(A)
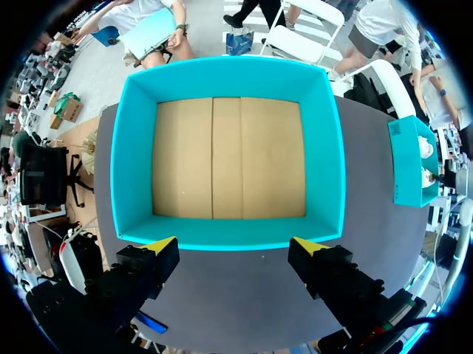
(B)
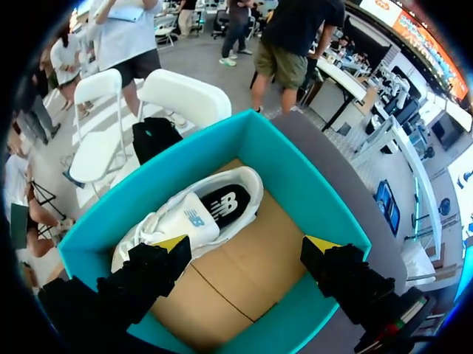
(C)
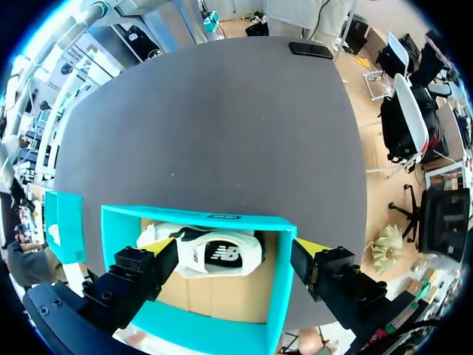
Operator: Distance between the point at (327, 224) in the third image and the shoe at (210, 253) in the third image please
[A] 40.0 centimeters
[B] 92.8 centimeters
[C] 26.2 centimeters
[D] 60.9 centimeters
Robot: C
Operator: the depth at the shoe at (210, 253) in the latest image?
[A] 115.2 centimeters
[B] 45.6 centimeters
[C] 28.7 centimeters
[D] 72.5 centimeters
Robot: C
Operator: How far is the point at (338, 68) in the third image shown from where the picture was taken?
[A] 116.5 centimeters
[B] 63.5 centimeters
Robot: A
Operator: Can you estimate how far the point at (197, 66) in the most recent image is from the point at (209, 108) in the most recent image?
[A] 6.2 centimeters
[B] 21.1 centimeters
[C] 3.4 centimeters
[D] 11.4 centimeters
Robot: B
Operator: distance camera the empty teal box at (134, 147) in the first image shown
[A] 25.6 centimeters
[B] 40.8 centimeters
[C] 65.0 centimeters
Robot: A
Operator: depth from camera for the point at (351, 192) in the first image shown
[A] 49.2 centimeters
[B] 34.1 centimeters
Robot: B
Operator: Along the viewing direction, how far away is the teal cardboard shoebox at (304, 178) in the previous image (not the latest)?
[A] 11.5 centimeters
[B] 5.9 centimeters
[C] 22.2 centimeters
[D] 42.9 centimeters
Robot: C
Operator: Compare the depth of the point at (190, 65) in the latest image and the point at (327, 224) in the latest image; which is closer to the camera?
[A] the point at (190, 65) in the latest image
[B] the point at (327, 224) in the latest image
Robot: B
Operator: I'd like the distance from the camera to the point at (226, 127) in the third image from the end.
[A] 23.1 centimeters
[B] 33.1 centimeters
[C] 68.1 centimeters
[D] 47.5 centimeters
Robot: B
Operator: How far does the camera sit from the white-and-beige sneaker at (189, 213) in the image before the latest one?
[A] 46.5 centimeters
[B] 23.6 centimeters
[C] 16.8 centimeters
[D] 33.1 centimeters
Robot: C
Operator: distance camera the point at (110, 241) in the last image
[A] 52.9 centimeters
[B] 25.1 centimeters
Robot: B
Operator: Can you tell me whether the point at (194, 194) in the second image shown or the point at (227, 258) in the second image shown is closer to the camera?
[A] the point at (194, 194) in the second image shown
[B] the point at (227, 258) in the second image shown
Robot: A
